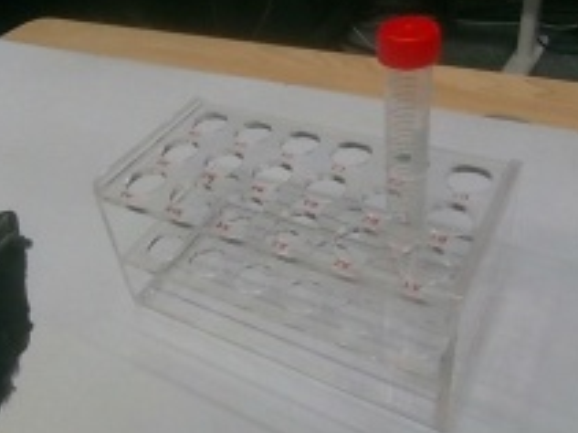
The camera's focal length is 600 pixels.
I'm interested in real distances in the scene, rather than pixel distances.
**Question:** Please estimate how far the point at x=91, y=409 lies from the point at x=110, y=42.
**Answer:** Straight line: 452mm.

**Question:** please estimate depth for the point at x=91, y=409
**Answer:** 247mm or so.

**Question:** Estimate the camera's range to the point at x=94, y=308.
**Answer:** Looks like 291mm.

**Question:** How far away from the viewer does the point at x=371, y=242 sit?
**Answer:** I'd estimate 209mm.

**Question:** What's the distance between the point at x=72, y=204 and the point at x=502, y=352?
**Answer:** Around 254mm, point to point.

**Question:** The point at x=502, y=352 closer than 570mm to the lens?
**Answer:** yes

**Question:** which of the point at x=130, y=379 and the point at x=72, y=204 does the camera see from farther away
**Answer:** The point at x=72, y=204, I'd say.

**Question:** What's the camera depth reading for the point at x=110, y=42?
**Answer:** Close to 601mm.

